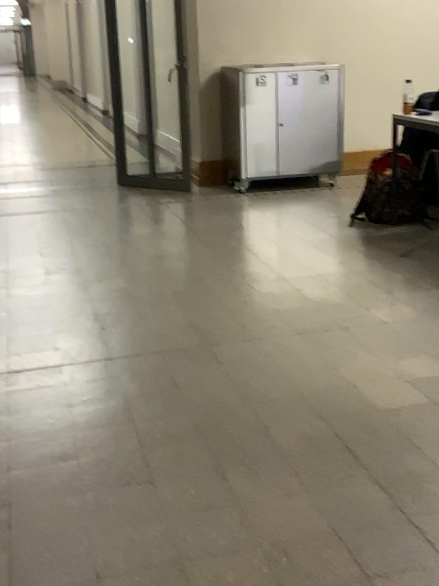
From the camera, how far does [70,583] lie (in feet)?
6.51

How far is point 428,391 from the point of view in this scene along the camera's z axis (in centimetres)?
294

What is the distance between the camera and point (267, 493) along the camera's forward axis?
233 centimetres

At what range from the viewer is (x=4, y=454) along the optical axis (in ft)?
8.56

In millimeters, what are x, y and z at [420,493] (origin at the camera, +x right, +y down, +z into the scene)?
(547, 543, 2299)

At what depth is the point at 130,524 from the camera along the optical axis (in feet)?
7.25

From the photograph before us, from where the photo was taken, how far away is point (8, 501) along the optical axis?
7.69 ft

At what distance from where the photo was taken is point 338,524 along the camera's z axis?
2174 millimetres

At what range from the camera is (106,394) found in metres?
3.01

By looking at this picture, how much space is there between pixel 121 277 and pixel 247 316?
91 cm

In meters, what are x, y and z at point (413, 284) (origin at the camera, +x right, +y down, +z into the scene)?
(0.95, -0.04, 4.11)

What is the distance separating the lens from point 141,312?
3.86 meters

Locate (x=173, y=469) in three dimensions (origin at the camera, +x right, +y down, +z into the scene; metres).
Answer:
(-0.13, 0.51, 2.48)
